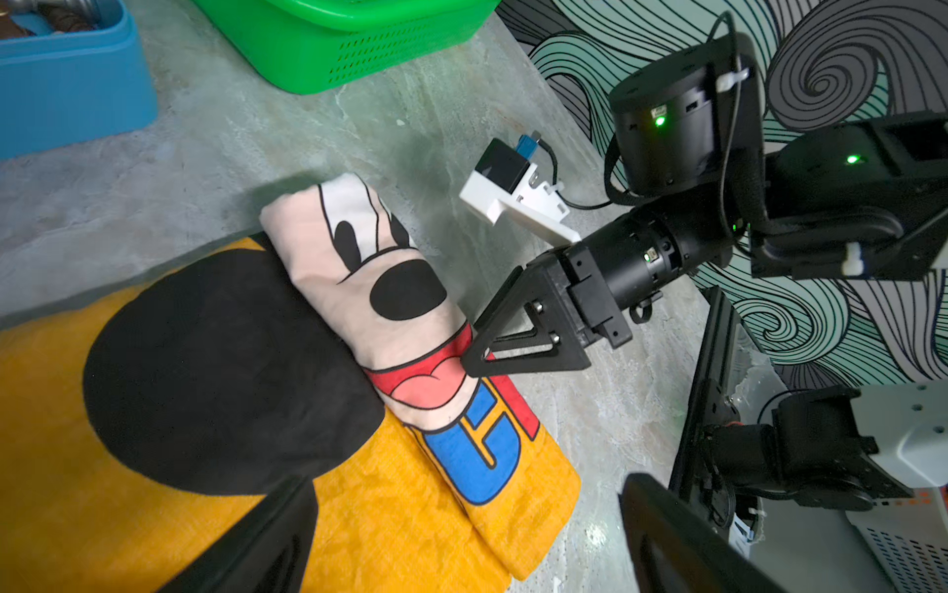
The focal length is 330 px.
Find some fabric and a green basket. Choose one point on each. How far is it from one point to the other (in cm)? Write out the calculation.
Fabric: pixel (357, 268), depth ≈ 23.4 cm
Green basket: pixel (314, 44), depth ≈ 24.4 cm
Difference in the image plane ≈ 16.0 cm
Depth difference = 24.4 - 23.4 = 1.0 cm
Distance = sqrt(difference in the image plane^2 + depth difference^2) = sqrt(16.0^2 + 1.0^2) = 16.0 cm
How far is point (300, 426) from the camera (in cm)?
19.9
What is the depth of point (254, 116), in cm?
25.9
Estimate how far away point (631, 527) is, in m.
0.090
